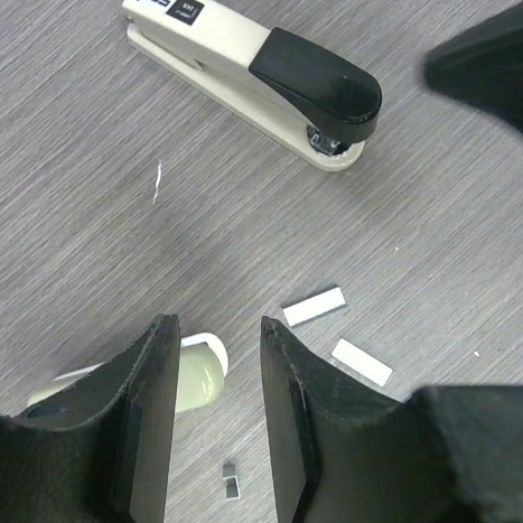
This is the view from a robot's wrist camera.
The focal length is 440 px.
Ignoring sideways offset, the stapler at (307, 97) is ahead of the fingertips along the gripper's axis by 4.3 in.
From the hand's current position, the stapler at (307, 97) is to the right.
